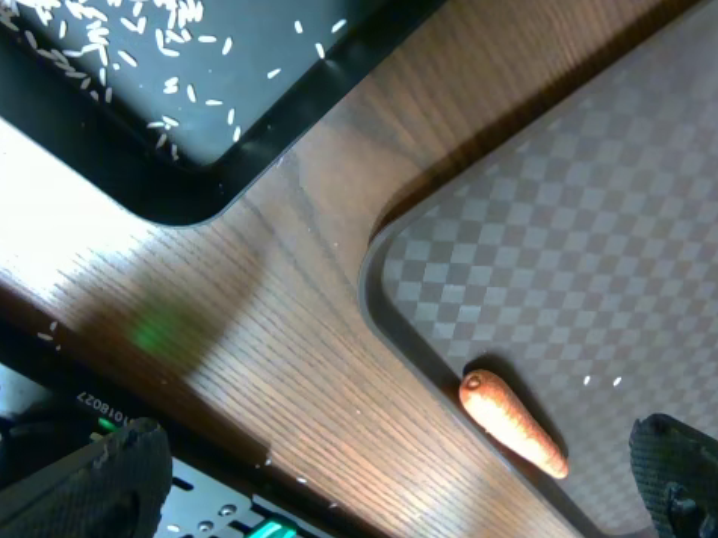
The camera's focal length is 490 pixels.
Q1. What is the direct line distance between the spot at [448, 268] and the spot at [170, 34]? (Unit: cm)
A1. About 16 centimeters, straight-line.

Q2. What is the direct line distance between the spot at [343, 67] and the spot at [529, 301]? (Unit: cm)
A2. About 17 centimeters, straight-line.

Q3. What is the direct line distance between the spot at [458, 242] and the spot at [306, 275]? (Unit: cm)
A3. About 8 centimeters, straight-line.

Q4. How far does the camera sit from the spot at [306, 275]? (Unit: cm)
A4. The depth is 25 centimeters.

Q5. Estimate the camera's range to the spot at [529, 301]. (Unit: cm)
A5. Maybe 28 centimeters.

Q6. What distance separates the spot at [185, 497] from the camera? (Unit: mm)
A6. Around 287 millimeters.

